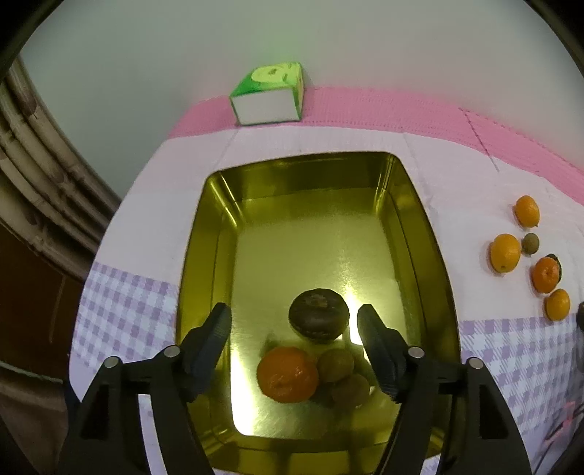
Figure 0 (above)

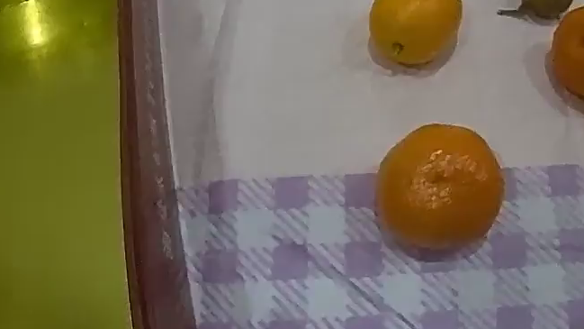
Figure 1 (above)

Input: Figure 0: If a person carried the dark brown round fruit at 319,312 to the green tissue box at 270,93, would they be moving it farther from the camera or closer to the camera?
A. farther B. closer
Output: A
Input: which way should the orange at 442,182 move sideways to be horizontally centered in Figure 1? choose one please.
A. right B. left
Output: B
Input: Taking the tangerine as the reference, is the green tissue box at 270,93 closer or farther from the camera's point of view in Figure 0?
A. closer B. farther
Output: B
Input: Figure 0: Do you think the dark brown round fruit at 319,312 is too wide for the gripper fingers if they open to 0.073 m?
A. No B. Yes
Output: A
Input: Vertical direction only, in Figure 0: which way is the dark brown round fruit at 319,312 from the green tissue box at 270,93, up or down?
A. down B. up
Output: A
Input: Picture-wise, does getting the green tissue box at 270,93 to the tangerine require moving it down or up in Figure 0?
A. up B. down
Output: B
